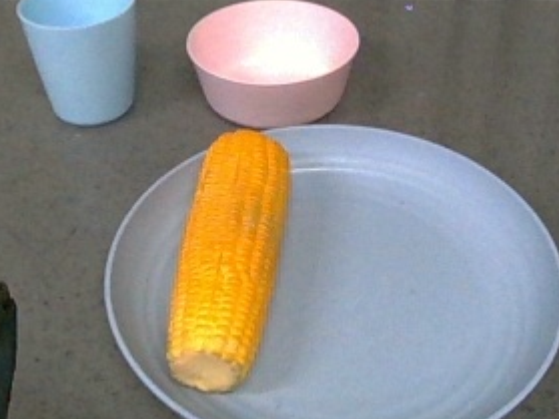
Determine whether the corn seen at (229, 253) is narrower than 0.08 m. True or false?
true
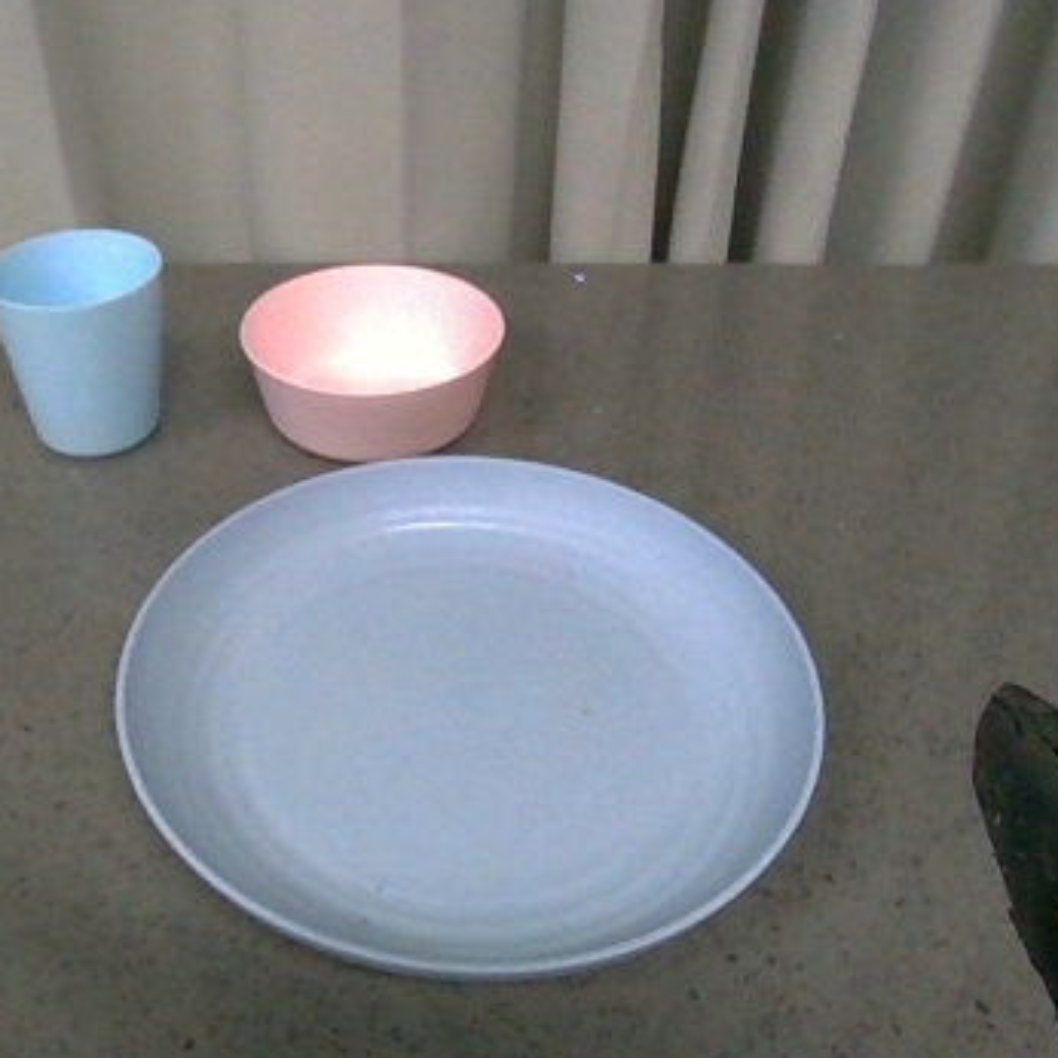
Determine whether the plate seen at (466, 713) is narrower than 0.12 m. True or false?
false
